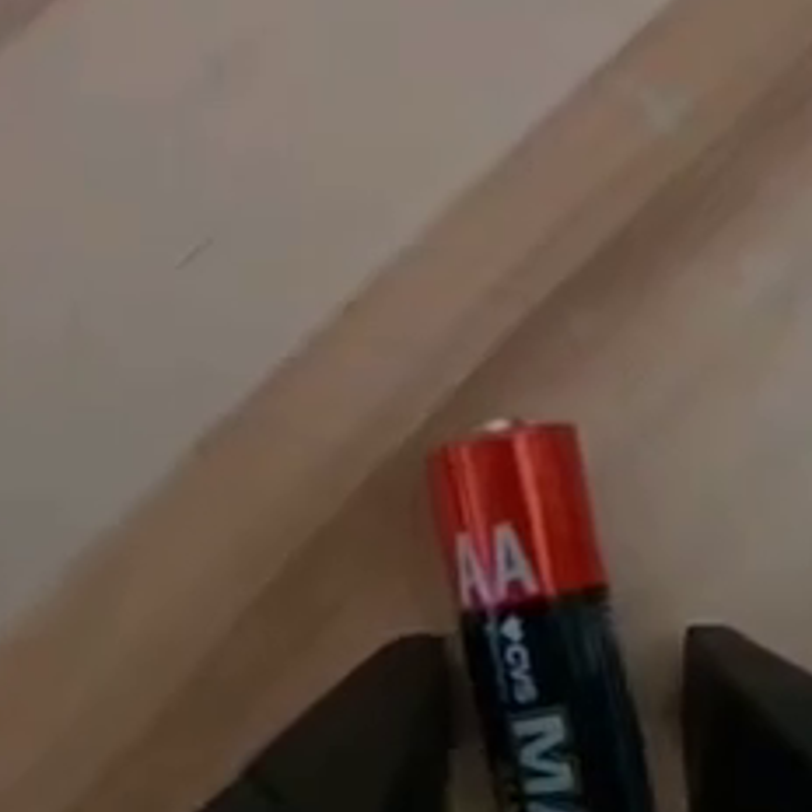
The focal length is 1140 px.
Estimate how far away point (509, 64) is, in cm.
11.6
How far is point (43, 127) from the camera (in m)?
0.113
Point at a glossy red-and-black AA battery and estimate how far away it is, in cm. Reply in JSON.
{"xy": [540, 712], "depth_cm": 9.8}
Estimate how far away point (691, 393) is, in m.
0.114
